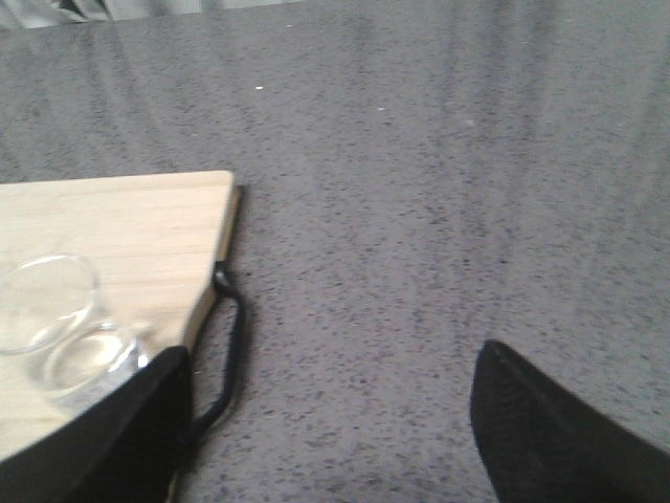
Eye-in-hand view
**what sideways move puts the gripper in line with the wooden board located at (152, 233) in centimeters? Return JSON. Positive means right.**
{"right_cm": -11.0}

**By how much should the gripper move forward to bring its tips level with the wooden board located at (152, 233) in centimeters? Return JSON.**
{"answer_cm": 19.4}

